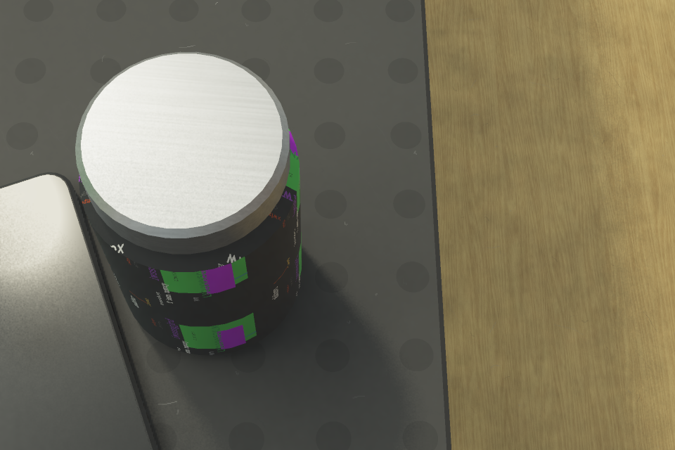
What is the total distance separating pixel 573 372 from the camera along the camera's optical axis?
4.283 ft

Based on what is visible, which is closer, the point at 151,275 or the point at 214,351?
the point at 151,275

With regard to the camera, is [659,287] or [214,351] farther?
[659,287]

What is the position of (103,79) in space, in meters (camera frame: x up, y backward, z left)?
(0.059, -0.426, 0.095)

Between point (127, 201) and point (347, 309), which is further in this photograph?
point (347, 309)

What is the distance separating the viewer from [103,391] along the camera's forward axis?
14.29 inches

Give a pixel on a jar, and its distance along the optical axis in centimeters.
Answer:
(195, 199), 28.8 centimeters

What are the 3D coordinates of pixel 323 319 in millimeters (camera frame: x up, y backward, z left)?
(-35, -385, 5)

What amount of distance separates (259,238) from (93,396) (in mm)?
101

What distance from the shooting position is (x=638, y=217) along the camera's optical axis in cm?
139.7

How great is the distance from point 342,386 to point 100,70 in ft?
0.541

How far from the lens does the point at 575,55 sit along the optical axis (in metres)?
1.503

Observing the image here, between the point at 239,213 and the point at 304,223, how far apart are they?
11.4cm

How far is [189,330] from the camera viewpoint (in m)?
0.347

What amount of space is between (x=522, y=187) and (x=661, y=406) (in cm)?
33.6

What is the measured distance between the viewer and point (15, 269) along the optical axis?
1.251ft

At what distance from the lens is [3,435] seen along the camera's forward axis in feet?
1.168

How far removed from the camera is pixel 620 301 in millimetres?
1347
